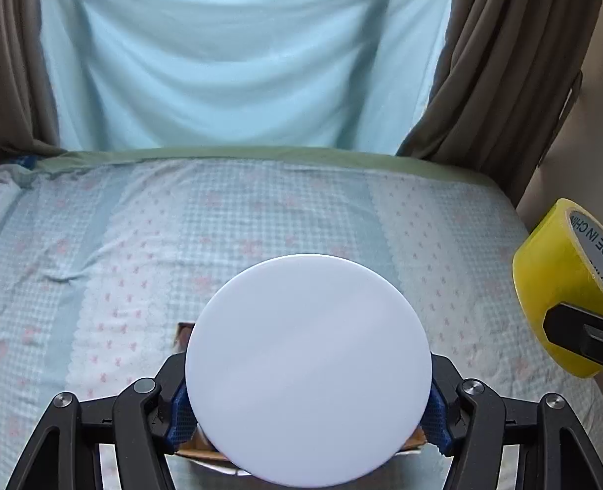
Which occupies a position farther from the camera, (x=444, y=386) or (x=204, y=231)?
(x=204, y=231)

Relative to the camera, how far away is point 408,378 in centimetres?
6.7

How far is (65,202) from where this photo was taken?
1.915 ft

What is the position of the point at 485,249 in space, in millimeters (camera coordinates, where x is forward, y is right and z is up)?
(637, 443, -10)

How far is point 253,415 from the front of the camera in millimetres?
63

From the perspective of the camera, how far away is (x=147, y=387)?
0.231ft

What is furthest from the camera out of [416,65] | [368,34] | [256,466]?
[416,65]

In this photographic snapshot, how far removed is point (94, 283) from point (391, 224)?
0.627 m

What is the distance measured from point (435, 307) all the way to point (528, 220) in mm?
685

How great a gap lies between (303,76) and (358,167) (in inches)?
14.05

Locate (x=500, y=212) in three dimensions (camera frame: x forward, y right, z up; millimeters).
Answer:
(734, 569, 94)

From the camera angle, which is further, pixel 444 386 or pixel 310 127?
pixel 310 127

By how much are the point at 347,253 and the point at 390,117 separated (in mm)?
630

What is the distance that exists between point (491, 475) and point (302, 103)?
1005 millimetres

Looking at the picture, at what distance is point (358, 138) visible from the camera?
1.026m

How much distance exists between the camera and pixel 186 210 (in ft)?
2.002

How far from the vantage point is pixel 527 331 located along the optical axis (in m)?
0.502

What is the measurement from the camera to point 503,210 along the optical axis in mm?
747

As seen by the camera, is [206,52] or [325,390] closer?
[325,390]

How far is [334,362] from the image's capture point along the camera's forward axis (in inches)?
2.78

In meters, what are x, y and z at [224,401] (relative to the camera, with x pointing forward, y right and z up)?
(0.065, -0.019, -0.038)

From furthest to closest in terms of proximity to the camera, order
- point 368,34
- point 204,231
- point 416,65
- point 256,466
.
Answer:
1. point 416,65
2. point 368,34
3. point 204,231
4. point 256,466

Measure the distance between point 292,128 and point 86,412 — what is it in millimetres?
1016
